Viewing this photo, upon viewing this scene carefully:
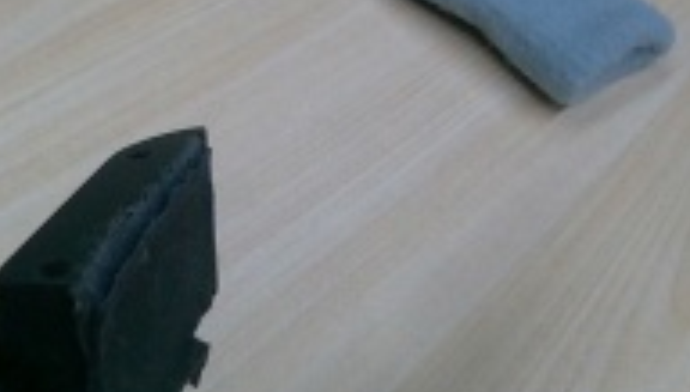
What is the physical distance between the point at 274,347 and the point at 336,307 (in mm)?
15

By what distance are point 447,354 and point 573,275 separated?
0.039 metres

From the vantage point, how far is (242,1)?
21.0 cm

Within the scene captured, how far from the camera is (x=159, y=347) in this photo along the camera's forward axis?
86 millimetres

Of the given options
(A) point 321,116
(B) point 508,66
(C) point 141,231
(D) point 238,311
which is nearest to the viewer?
(C) point 141,231

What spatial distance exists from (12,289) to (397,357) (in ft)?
0.332

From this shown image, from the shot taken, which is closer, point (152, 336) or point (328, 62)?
point (152, 336)

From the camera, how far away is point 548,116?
207 mm

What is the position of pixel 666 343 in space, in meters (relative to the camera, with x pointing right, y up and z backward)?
(0.072, -0.033, -0.172)

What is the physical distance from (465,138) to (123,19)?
0.091 metres

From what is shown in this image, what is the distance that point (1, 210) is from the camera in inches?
6.36

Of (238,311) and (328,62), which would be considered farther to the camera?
(328,62)

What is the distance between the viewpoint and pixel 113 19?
197 millimetres

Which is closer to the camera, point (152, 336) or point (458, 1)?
point (152, 336)

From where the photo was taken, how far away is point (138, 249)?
77 mm

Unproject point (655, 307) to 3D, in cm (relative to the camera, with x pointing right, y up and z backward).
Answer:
(7.2, -2.6, -17.8)

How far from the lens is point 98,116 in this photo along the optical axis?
0.179 meters

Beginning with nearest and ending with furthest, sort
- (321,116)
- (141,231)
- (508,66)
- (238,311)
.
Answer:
(141,231) → (238,311) → (321,116) → (508,66)

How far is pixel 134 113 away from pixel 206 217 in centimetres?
9.2

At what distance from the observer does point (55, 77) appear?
7.21 inches

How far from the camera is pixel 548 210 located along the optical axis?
0.188 m

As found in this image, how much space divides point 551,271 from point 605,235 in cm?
2.0

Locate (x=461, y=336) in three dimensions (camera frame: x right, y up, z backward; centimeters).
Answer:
(2.5, -2.9, -16.4)
